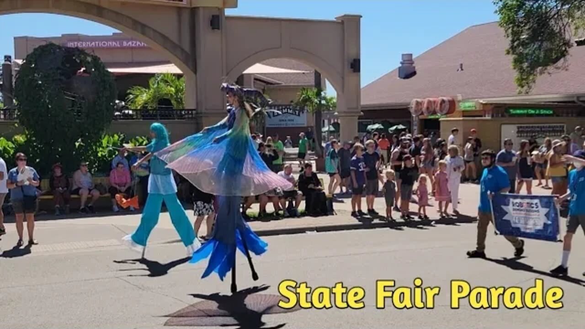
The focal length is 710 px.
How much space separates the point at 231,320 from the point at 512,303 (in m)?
3.06

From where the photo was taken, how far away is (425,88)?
1479 inches

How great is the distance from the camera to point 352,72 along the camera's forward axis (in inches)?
874

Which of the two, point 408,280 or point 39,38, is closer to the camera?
point 408,280

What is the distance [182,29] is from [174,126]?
8.87 ft

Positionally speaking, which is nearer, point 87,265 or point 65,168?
point 87,265

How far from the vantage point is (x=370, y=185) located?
15.5m

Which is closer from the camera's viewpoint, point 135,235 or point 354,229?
point 135,235

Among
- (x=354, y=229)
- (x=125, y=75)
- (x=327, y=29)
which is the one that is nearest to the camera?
(x=354, y=229)

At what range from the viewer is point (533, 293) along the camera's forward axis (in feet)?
26.7

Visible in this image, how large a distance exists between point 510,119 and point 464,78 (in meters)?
13.7

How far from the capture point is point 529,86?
93.3 feet

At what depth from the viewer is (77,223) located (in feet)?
47.8

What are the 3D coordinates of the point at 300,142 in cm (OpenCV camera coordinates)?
(30, -88, 2841)

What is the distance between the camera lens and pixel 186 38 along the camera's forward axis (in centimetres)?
1992

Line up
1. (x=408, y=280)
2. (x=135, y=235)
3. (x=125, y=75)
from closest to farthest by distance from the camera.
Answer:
1. (x=408, y=280)
2. (x=135, y=235)
3. (x=125, y=75)

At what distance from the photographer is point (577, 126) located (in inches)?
1024

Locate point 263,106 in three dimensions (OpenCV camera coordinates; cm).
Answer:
(-35, -70, 855)

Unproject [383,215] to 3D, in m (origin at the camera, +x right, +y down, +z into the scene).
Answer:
(1.95, 1.10, 15.29)

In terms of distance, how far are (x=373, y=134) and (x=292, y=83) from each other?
25.5 meters

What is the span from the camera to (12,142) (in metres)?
17.3

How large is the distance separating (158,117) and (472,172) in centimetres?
998

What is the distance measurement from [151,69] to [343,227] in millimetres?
15460
